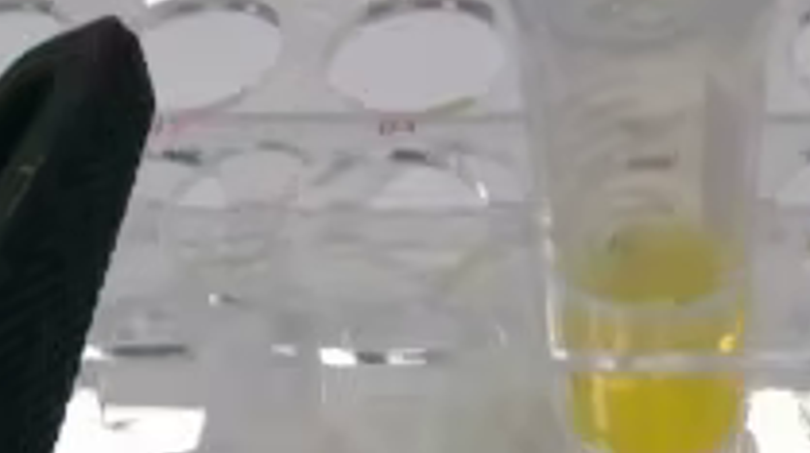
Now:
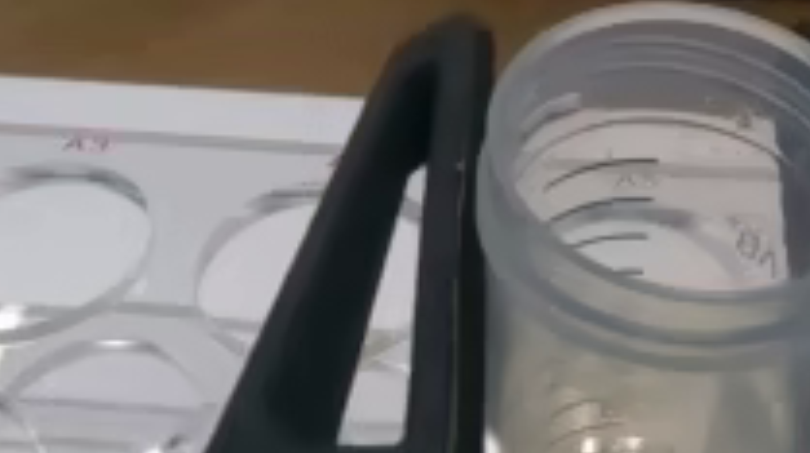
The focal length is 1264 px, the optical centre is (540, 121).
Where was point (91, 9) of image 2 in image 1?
out of view
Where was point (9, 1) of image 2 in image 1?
out of view
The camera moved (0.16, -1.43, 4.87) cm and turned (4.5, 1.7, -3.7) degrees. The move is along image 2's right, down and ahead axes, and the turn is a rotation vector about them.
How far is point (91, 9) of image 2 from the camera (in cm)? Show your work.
In image 1: out of view, so can't triangulate
Depth ≈ 159.6 cm
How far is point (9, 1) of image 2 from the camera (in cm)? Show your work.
In image 1: out of view, so can't triangulate
Depth ≈ 161.0 cm
